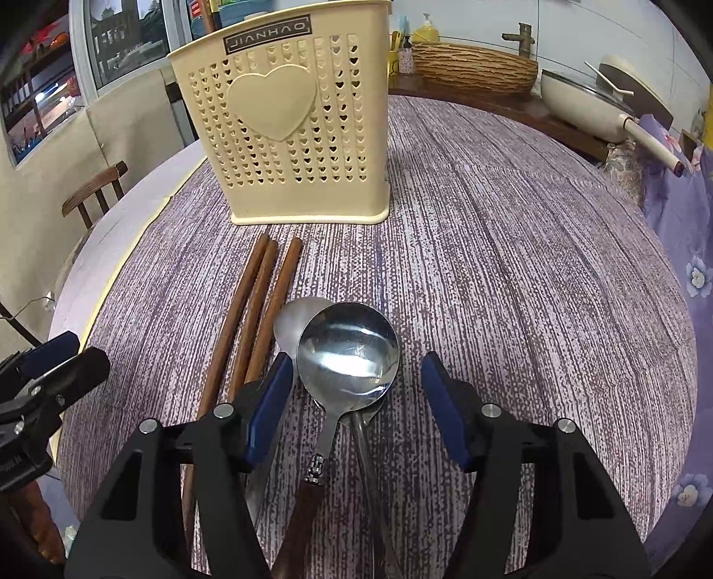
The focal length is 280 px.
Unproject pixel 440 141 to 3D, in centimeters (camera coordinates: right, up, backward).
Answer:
(10.6, 18.5, -30.1)

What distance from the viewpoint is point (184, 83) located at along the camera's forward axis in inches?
4.43

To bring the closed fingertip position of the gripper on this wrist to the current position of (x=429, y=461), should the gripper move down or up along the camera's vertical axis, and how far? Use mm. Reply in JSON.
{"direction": "down", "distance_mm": 39}

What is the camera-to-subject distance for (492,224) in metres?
0.193

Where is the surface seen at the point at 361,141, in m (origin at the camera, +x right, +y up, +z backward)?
(0.003, 0.089, -0.150)

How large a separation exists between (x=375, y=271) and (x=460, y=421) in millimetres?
112

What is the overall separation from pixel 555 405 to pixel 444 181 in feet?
0.675

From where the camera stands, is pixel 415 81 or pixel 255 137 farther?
pixel 415 81

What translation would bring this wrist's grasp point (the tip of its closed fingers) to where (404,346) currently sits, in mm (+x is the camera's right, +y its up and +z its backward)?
(23, 7, -7)

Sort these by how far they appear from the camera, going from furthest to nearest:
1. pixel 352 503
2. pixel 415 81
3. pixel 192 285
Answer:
1. pixel 415 81
2. pixel 192 285
3. pixel 352 503

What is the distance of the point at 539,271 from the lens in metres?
0.160

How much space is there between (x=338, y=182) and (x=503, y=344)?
5.69 inches

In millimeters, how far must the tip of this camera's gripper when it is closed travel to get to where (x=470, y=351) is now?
57

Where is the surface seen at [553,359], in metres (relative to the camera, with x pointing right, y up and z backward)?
(0.109, -0.040, -0.120)

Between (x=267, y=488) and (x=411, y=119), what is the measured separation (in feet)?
1.516

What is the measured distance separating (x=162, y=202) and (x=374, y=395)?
1.089 feet

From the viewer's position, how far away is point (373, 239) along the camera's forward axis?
0.187 metres

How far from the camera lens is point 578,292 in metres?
0.145

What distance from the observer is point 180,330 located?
15.0cm

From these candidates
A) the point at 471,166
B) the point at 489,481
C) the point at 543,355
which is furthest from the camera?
the point at 471,166

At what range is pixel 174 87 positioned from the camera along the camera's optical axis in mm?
605

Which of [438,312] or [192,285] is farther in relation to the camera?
[192,285]

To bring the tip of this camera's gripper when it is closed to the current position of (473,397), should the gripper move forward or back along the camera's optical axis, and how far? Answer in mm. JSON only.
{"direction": "back", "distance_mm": 50}

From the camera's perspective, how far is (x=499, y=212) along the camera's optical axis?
0.664 feet

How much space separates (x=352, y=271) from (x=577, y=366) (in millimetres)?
151

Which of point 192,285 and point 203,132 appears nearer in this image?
point 203,132

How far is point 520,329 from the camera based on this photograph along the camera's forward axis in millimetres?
135
